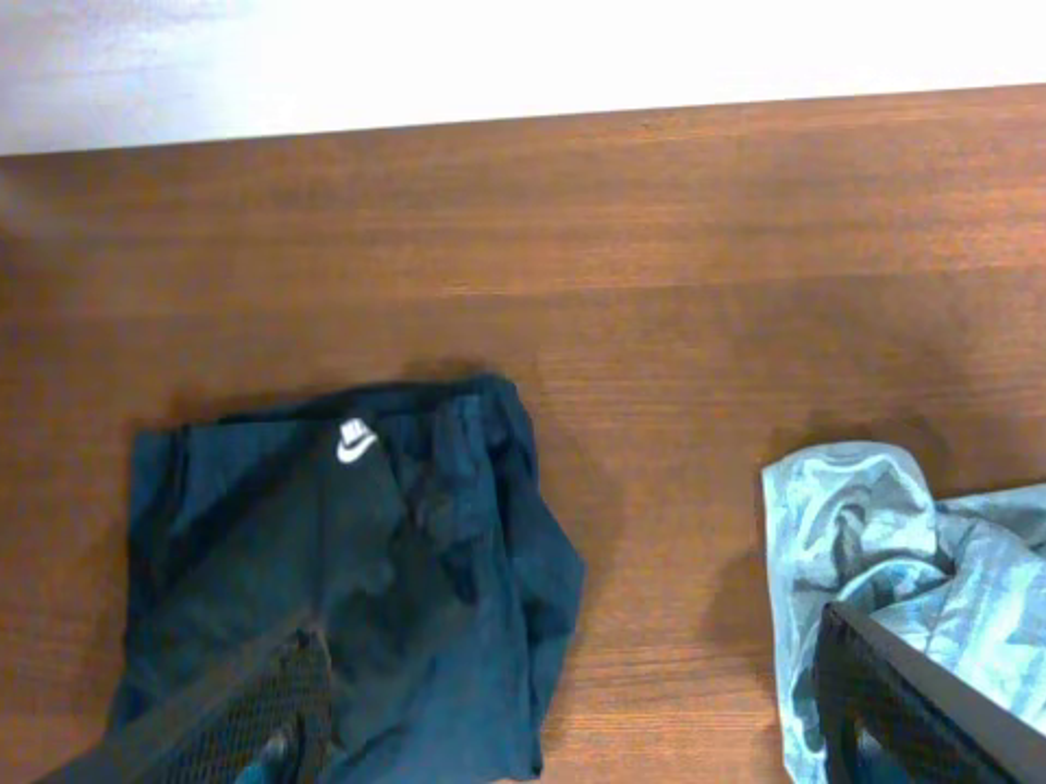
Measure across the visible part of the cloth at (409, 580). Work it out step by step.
Actual size ≈ 28.7 cm
Edge pixels: (131, 580), (580, 580)
Size in the image = 580 - 131 = 449 px
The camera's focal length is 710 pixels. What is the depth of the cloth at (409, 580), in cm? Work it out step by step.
Distance from the camera = focal length * actual size / size in the image = 710 * 28.7 / 449 = 45.4 cm
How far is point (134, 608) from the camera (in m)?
0.444
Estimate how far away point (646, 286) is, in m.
0.501
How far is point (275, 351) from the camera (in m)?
0.508
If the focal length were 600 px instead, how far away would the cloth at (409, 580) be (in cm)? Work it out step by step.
Distance from the camera = focal length * actual size / size in the image = 600 * 28.7 / 449 = 38.4 cm
